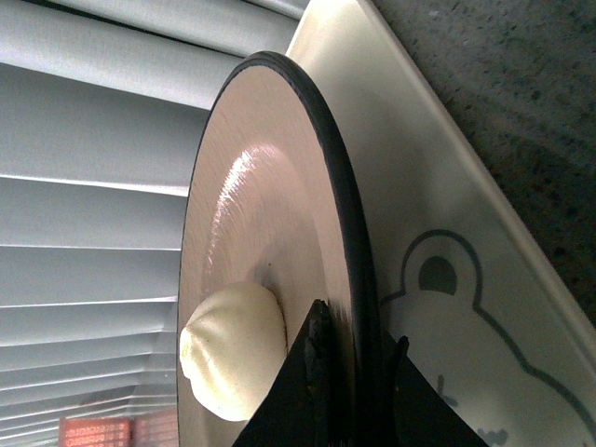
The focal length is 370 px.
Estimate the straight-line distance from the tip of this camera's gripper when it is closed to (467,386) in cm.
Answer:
4.9

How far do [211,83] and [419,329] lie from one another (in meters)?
0.216

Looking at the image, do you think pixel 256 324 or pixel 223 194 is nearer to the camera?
pixel 256 324

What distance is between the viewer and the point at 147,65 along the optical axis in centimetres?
24.0

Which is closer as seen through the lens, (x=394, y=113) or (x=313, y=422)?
(x=313, y=422)

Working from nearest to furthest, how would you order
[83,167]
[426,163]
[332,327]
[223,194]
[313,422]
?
[313,422], [332,327], [426,163], [223,194], [83,167]

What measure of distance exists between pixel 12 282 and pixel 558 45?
57.4 centimetres

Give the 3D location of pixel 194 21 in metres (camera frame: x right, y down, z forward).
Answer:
(-0.064, -0.126, 0.225)

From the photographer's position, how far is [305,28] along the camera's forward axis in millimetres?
210

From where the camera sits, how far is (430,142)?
128mm

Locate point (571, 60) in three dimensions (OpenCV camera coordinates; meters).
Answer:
(0.070, -0.043, 0.094)

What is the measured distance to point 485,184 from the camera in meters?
0.102

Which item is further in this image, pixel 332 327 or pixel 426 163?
pixel 426 163

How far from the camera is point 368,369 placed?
67 millimetres

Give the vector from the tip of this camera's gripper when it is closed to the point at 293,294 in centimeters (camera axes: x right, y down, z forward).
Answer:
(-1.0, 0.4, 4.9)

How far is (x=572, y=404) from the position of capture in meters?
0.084

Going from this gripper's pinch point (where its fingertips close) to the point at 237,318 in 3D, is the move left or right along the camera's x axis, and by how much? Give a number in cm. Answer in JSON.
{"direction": "left", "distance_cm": 3.2}

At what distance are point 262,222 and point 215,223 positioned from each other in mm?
59

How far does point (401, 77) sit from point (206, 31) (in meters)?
0.150

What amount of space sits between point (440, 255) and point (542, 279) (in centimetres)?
3.6

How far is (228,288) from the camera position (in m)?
0.166

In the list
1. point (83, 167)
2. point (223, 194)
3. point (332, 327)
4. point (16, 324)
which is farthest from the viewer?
point (16, 324)

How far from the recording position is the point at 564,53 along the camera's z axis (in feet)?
0.314

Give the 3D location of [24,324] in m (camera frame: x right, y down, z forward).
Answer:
(-0.412, 0.145, 0.553)

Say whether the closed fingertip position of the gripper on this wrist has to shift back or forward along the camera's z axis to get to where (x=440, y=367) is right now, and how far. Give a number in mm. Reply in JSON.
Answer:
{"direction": "forward", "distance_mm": 18}

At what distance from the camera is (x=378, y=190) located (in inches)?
6.09

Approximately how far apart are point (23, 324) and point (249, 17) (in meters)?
0.571
